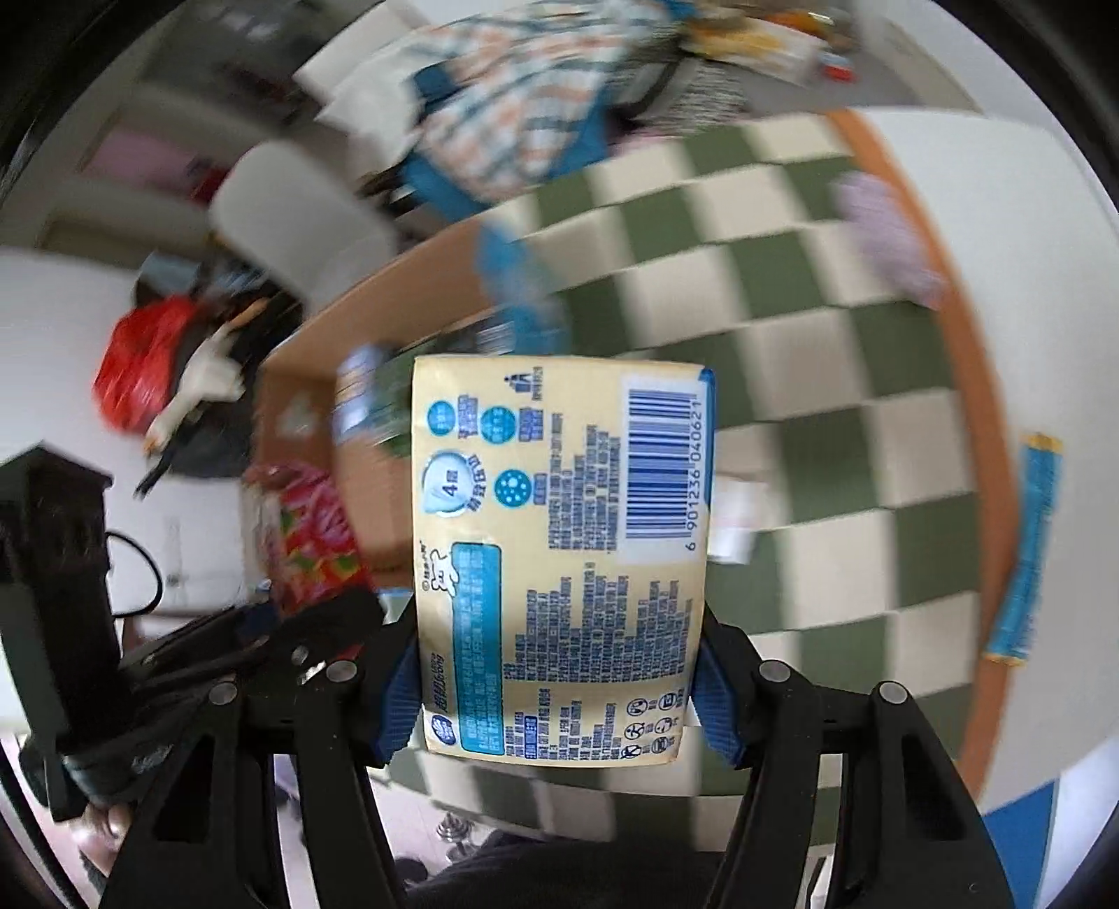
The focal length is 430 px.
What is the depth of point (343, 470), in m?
0.464
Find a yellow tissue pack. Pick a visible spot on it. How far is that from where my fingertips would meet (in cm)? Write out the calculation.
Where the fingertips would meet: pixel (560, 593), depth ~ 12.9 cm
Yellow tissue pack: pixel (560, 553), depth ~ 7.9 cm
Forward = object depth - fingertip depth = 7.9 - 12.9 = -5.0 cm
Right of the fingertips ~ -0.1 cm
Down from the fingertips ~ -2.2 cm
Distance = sqrt(forward**2 + right**2 + down**2) = sqrt((-5.0)**2 + (-0.1)**2 + (-2.2)**2) = 5.5 cm
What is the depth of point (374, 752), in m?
0.059
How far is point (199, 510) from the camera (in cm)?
177.1
